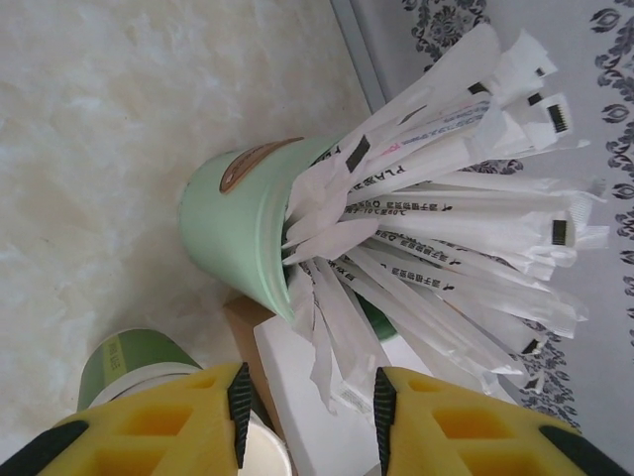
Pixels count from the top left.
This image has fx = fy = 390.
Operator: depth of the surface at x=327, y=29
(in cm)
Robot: I'd say 33.2 cm.
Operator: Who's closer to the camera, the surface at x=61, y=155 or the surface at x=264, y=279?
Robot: That would be the surface at x=264, y=279.
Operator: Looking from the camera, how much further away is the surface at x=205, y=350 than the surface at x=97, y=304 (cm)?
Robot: It's 4.5 cm deeper.
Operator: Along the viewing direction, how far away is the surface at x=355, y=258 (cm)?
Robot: Approximately 20.7 cm.
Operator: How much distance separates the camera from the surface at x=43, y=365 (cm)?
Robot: Around 25.1 cm.
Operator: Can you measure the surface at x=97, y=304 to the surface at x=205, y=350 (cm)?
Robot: The distance is about 8.8 cm.
